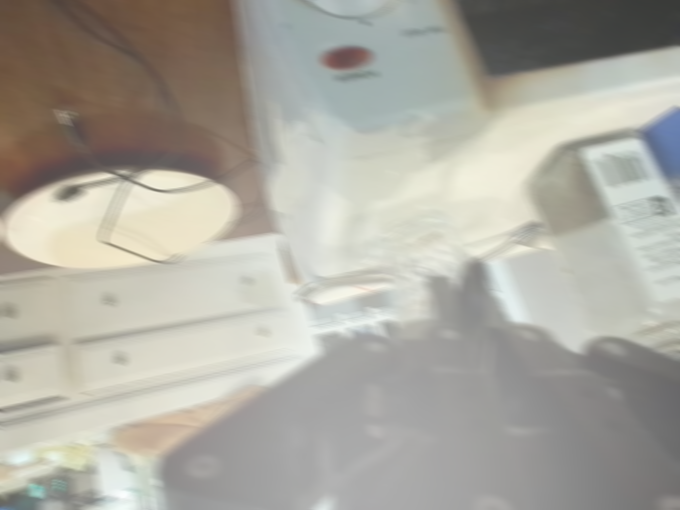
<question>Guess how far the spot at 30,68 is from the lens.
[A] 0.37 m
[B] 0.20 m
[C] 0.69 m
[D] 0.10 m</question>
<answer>[A]</answer>
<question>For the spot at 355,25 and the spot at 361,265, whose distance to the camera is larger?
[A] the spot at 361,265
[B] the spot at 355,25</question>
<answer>[A]</answer>
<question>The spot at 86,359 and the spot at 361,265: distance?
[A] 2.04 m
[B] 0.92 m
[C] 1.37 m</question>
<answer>[C]</answer>
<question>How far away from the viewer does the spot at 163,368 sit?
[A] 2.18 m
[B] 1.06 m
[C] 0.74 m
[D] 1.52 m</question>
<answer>[D]</answer>
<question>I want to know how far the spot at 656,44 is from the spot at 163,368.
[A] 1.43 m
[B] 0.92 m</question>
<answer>[A]</answer>
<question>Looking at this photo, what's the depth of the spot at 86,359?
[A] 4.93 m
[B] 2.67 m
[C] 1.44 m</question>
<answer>[C]</answer>
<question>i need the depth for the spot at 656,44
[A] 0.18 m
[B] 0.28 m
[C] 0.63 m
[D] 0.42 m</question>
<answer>[D]</answer>
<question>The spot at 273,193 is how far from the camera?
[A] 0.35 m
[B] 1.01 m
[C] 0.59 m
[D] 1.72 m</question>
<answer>[A]</answer>
